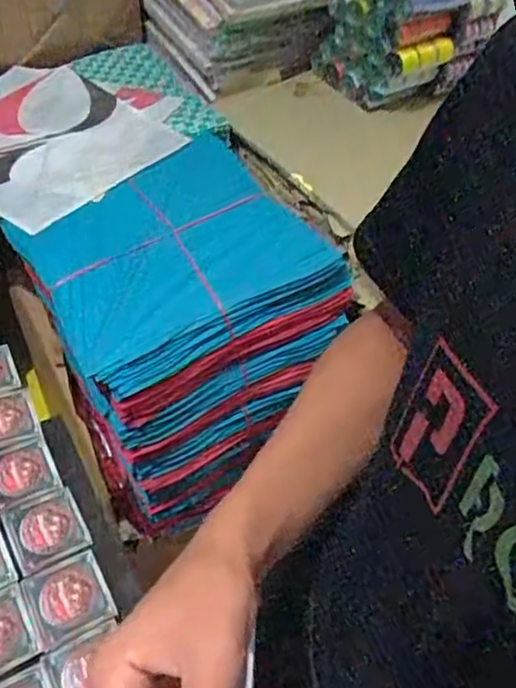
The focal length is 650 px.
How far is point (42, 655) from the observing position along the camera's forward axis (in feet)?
1.614

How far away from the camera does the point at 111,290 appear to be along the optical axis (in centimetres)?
81.9

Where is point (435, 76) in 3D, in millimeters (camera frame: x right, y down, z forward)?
(313, -471, 1125)

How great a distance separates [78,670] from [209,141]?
805mm

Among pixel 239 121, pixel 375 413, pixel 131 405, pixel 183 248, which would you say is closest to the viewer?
pixel 375 413

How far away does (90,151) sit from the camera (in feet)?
3.233

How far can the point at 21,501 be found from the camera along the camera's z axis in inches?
22.16

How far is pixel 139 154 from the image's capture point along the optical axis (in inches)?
38.80

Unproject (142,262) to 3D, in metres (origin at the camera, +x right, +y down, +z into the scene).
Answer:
(-0.151, -0.107, 0.840)

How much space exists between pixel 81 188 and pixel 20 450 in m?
0.480

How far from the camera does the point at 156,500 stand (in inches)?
38.29

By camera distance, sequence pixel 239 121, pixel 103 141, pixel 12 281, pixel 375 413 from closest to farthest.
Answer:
1. pixel 375 413
2. pixel 103 141
3. pixel 239 121
4. pixel 12 281

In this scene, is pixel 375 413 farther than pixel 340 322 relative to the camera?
No

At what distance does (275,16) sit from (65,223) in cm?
52.7

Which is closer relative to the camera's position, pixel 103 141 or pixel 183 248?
pixel 183 248

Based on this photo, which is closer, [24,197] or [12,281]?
[24,197]

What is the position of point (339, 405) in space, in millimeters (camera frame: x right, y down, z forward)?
(56, 42, 457)

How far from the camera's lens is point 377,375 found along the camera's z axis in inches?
18.40

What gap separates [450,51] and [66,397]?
100.5cm

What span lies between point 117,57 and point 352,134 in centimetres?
47.2

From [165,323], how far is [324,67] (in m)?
0.651

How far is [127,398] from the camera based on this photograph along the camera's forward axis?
77.3cm

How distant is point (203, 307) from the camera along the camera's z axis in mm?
827
